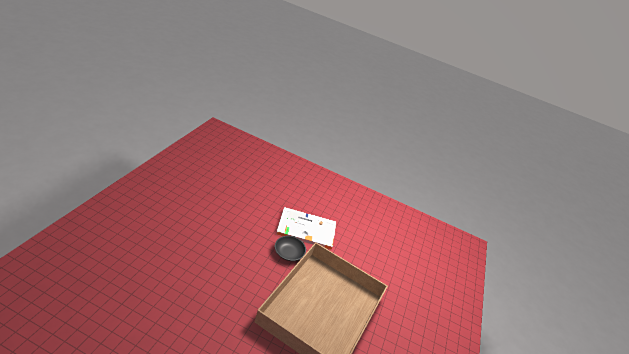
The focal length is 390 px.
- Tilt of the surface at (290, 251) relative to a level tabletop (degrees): 1
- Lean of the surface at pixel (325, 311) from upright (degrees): 90
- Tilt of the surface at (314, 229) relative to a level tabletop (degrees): 1
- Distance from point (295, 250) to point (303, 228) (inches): 3
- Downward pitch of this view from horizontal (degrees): 37
